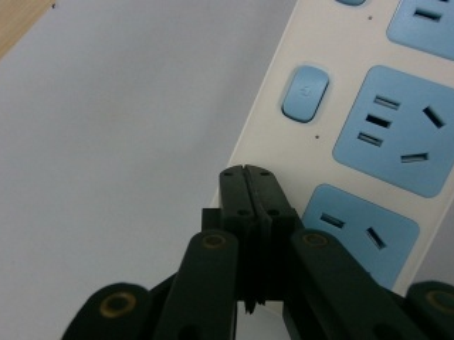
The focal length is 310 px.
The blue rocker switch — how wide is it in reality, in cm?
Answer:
1.1 cm
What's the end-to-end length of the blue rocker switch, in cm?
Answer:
1.8 cm
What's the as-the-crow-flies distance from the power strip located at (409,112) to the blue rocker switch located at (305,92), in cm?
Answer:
3.3 cm
